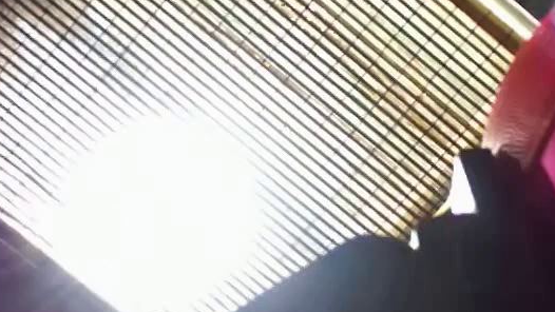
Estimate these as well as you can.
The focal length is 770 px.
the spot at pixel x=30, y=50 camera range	1.413 meters
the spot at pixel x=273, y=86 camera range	1.380 meters
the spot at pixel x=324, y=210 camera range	1.425 meters
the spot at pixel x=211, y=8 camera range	1.359 meters
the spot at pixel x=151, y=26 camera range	1.379 meters
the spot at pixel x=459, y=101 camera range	1.346 meters
